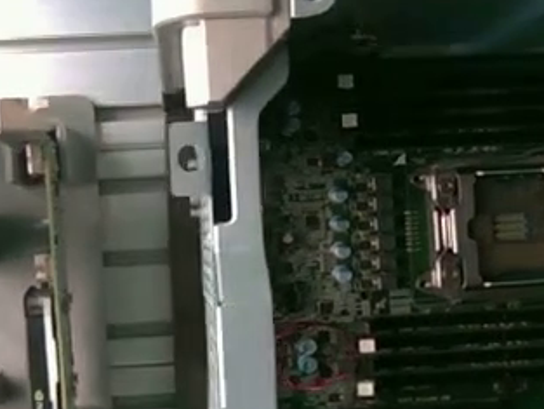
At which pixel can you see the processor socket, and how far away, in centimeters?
(506, 221), 37.7 centimeters

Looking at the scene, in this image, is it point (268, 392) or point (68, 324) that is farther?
point (68, 324)

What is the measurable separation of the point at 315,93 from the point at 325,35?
0.166 feet

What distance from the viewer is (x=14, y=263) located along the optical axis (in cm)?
35.3

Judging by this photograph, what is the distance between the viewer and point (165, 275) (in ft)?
1.23

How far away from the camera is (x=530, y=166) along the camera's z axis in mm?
381

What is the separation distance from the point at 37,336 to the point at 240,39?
0.515ft

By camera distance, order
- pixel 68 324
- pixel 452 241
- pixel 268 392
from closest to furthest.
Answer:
pixel 268 392
pixel 68 324
pixel 452 241

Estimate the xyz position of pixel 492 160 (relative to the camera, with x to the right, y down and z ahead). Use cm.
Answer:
(11.7, -2.3, 37.8)

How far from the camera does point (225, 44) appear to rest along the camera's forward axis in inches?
8.53

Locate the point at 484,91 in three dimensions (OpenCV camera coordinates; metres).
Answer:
(0.112, -0.060, 0.380)

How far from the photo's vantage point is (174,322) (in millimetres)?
373

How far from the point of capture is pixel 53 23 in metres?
0.38

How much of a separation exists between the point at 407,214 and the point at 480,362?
87 millimetres

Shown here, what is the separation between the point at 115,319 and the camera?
369mm

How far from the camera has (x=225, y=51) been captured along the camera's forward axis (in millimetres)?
217

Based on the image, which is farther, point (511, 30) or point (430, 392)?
point (430, 392)

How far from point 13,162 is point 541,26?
260mm
